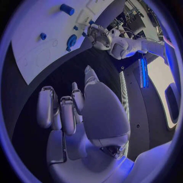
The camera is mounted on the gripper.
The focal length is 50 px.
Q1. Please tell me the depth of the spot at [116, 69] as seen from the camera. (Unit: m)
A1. I'd say 2.556 m.

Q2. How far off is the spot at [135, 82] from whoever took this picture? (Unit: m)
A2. That's 1.526 m.

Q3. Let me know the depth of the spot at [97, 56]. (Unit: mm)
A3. Roughly 1610 mm.

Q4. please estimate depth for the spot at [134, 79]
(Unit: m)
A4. Looks like 1.614 m.

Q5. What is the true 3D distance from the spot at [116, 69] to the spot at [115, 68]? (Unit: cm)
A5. Just about 11.5 cm.

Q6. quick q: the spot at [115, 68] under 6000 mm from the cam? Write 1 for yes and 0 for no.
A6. 1

